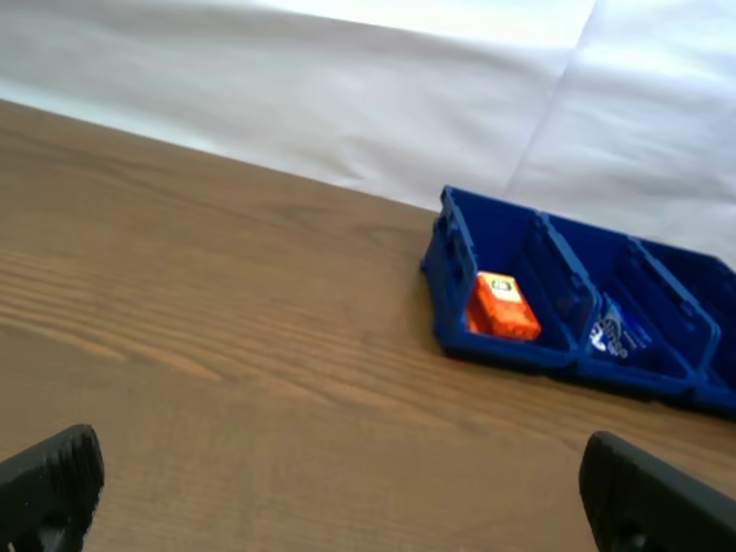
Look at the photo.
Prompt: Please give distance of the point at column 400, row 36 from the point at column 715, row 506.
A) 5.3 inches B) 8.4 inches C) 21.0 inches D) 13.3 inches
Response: C) 21.0 inches

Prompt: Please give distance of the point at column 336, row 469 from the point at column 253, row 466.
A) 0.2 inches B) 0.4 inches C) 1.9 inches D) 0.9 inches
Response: C) 1.9 inches

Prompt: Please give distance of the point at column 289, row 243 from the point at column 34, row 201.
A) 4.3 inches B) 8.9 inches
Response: B) 8.9 inches

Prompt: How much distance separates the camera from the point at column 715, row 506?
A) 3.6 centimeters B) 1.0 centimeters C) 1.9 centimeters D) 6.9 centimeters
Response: D) 6.9 centimeters

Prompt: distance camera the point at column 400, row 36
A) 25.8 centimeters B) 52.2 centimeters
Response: B) 52.2 centimeters

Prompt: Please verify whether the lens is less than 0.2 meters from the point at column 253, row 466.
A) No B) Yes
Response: A) No

